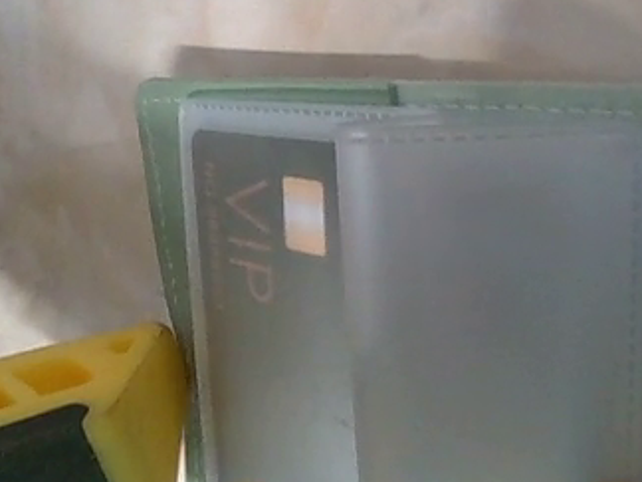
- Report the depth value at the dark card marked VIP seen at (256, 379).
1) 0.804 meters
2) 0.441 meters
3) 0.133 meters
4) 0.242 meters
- 3) 0.133 meters
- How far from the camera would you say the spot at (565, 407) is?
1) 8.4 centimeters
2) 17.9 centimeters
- 1) 8.4 centimeters
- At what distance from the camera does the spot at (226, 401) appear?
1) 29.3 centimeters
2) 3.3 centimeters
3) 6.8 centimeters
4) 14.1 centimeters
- 4) 14.1 centimeters
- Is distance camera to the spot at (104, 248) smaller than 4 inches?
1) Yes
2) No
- 2) No
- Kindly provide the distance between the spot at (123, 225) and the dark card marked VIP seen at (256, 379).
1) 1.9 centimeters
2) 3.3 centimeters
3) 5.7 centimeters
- 3) 5.7 centimeters
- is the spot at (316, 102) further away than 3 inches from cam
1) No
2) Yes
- 2) Yes
